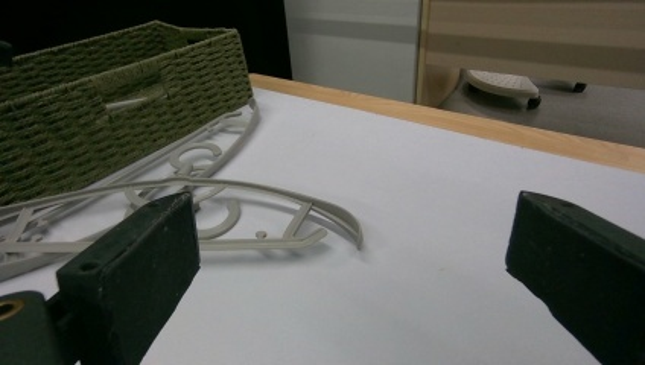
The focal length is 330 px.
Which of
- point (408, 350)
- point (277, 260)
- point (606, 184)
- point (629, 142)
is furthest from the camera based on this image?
point (629, 142)

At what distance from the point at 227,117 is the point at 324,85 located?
4.053 feet

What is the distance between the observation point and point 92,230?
350 mm

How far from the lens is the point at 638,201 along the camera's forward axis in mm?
306

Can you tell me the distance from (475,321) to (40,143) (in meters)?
0.47

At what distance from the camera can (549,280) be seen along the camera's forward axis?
3.10 inches

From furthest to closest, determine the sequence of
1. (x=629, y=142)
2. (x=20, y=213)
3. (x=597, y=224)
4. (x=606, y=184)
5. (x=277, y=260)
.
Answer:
(x=629, y=142) > (x=20, y=213) > (x=606, y=184) > (x=277, y=260) > (x=597, y=224)

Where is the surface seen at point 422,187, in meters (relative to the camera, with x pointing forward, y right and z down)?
(0.355, 0.107, 0.006)

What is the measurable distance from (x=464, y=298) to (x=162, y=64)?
0.46 metres

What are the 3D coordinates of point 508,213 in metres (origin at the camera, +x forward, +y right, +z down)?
(0.311, 0.177, 0.030)

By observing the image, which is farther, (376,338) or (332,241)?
(332,241)

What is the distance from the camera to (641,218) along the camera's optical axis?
0.29 metres

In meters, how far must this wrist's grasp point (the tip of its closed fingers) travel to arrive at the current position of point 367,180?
0.27

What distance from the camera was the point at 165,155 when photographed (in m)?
0.46

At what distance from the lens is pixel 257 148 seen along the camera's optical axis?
0.46 metres

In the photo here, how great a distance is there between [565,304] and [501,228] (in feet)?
0.81

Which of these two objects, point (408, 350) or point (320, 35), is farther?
point (320, 35)

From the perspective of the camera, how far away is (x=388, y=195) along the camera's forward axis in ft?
1.15

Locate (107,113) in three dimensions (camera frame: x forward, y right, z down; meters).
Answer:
(0.412, -0.269, -0.086)

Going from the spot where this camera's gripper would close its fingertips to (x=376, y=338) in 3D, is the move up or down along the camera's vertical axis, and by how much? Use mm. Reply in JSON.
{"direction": "down", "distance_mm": 103}

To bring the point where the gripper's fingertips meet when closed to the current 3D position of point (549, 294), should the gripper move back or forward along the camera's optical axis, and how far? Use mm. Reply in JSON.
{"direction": "back", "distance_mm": 33}

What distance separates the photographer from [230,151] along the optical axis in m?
0.44

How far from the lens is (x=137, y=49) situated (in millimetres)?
636

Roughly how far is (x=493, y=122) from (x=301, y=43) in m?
1.35

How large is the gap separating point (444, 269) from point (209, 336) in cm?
19.0

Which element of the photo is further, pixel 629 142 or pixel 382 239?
pixel 629 142

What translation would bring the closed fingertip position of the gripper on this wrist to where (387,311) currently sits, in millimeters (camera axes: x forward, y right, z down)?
(133, 40, 90)
